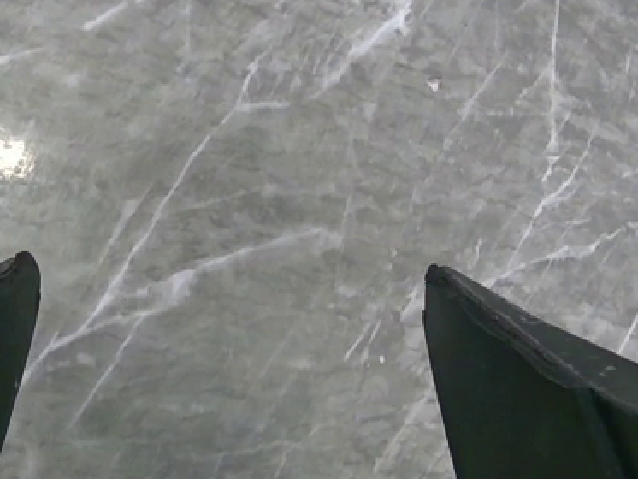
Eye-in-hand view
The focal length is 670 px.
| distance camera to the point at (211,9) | 0.328 meters |
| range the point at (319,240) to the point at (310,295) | 0.029 meters |
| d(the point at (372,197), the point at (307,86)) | 0.070 meters |
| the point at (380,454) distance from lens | 0.372 meters |
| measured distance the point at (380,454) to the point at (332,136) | 0.173 meters |
